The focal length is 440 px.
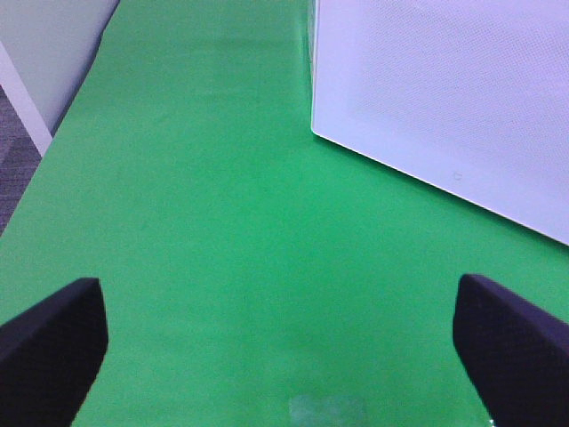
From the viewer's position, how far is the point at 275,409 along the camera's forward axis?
1.121ft

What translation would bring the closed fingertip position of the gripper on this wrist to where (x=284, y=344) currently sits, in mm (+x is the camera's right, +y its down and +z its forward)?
(1, 97, 255)

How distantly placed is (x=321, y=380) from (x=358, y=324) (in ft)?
0.193

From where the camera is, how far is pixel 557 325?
0.296 feet

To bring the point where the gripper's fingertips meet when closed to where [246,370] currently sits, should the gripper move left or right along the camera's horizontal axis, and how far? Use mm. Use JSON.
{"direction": "left", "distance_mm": 30}

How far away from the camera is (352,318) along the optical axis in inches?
15.32

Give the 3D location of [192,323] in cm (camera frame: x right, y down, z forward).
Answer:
(-8.1, 11.5, 39.3)

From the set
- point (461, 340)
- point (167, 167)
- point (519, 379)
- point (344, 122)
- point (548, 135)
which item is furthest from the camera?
point (167, 167)

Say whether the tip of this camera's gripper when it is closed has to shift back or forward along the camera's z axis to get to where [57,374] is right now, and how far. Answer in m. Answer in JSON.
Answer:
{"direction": "back", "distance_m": 0.025}

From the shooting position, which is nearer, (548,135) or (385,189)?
(548,135)

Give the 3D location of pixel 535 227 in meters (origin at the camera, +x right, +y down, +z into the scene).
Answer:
(0.244, 0.032, 0.428)

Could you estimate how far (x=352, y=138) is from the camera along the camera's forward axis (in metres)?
0.494

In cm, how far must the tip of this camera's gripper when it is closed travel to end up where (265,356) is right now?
27.1

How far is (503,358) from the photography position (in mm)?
99

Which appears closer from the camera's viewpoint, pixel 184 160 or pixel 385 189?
pixel 385 189

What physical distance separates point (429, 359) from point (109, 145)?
1.446 feet

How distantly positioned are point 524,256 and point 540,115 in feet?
0.474

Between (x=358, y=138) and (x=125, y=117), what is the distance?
32.0cm

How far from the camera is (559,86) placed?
32.9 cm

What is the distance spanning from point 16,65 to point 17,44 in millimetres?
26

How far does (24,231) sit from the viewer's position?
18.54 inches

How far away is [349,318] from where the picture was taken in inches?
15.30

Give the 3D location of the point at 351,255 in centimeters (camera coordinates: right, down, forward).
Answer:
(6.8, 6.1, 43.3)

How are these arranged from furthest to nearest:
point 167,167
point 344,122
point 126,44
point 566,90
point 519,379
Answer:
point 126,44 > point 167,167 > point 344,122 > point 566,90 > point 519,379

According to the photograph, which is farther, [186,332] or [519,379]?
[186,332]

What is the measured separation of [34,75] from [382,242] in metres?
0.489

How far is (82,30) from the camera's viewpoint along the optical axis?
71.0 centimetres
